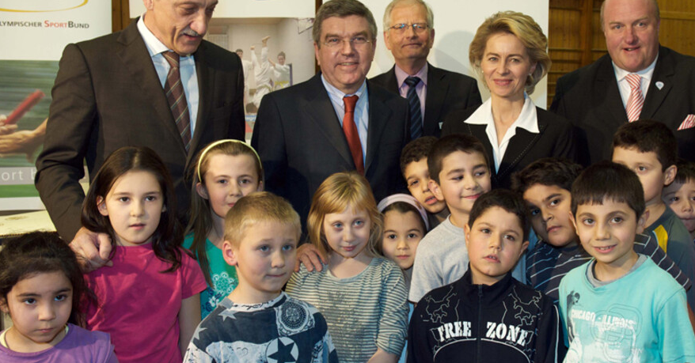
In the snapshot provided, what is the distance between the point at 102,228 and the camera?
2.16 m

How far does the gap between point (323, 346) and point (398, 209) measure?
0.86 m

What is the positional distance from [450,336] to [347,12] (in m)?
1.48

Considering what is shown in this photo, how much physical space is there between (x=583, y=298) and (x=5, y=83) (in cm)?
362

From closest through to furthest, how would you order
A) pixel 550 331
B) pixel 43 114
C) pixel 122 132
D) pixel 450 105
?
pixel 550 331
pixel 122 132
pixel 450 105
pixel 43 114

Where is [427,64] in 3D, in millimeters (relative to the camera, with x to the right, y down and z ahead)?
(454, -663, 3606)

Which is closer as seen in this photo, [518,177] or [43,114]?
[518,177]

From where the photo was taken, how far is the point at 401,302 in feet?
7.37

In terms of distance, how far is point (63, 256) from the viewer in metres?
1.94

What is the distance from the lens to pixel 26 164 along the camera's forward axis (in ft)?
13.3

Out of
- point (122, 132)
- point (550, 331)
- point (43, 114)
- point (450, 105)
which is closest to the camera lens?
point (550, 331)

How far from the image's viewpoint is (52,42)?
3990 mm

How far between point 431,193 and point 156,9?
1.35 meters

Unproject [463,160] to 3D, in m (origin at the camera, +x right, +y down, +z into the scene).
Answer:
(0.44, -0.08, 2.44)

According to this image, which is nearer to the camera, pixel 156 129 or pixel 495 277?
pixel 495 277

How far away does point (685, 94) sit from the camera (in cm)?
312

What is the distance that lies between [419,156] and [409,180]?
0.38ft

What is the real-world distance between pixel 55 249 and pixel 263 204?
2.12 ft

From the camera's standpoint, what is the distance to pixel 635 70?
3.22 metres

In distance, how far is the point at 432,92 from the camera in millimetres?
3469

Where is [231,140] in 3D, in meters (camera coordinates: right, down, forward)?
(-0.45, -0.16, 2.48)

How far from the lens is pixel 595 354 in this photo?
193 centimetres

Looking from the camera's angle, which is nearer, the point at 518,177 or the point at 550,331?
the point at 550,331
